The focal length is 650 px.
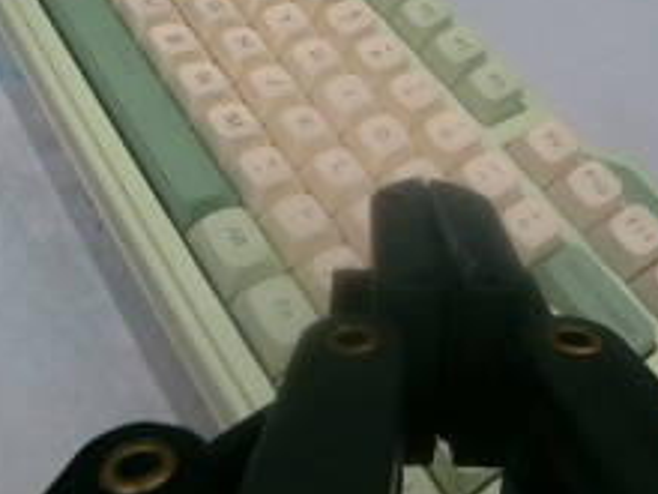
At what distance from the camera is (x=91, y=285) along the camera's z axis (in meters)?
0.187

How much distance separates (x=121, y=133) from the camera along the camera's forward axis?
0.191 meters

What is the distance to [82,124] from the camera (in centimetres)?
19.2

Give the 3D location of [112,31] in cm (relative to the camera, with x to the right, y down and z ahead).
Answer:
(-6.7, -6.7, 20.4)

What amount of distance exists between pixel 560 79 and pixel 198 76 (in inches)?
6.57

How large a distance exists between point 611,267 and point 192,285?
0.387 feet

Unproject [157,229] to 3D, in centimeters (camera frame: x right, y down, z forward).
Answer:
(-4.5, -0.5, 17.5)

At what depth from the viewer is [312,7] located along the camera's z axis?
223 mm

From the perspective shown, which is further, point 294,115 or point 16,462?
point 294,115

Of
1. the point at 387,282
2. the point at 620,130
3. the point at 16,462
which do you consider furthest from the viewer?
the point at 620,130

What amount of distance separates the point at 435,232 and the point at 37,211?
14.2 centimetres

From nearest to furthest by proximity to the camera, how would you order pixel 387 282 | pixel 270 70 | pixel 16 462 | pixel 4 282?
pixel 387 282 < pixel 16 462 < pixel 4 282 < pixel 270 70

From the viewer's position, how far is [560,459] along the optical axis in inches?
2.46

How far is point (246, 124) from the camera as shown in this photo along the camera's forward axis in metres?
0.191

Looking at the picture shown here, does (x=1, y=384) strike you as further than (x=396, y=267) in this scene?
Yes

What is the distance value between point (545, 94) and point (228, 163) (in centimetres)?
15.5

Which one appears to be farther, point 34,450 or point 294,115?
point 294,115

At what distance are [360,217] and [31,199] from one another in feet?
0.325

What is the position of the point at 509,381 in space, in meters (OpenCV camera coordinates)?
(0.022, 0.016, 0.078)

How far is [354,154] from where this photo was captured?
19.7 centimetres

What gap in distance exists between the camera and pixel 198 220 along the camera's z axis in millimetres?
175

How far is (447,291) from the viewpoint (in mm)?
85

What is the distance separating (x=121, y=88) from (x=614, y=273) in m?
0.153
